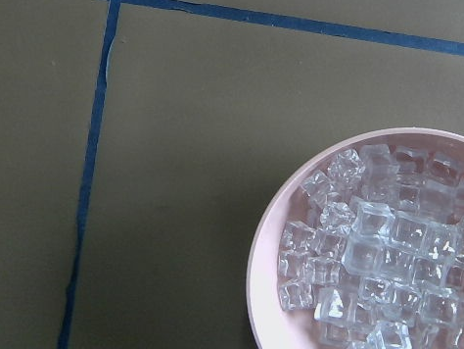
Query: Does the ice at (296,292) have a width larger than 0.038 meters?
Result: nope
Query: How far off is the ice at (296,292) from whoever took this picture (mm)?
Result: Somewhere near 331 millimeters.
